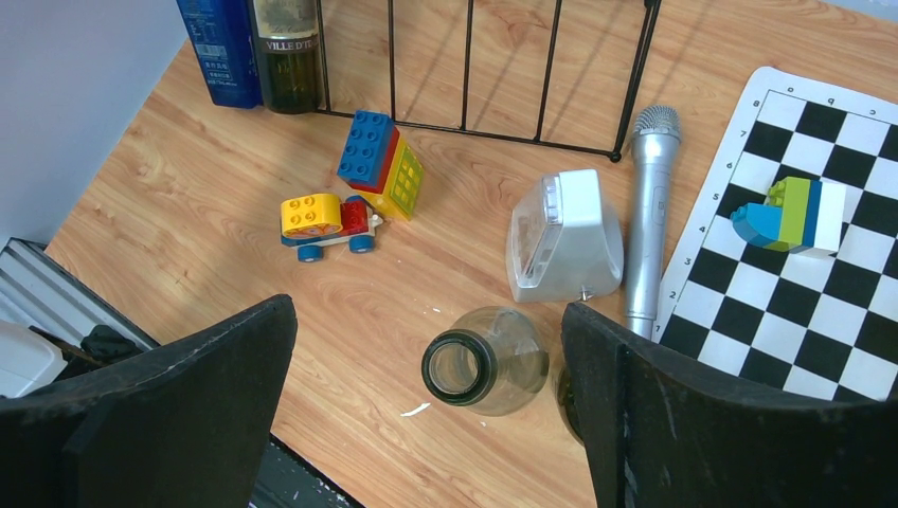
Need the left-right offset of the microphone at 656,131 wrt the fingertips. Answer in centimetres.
From here, 21.1cm to the right.
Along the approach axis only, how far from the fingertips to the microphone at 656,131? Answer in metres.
0.290m.
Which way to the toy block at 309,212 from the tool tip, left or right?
left
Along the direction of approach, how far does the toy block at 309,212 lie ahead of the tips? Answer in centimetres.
Approx. 23.6cm.
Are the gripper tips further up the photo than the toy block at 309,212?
No.
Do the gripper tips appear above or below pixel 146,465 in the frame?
In the frame, the gripper tips are above pixel 146,465.
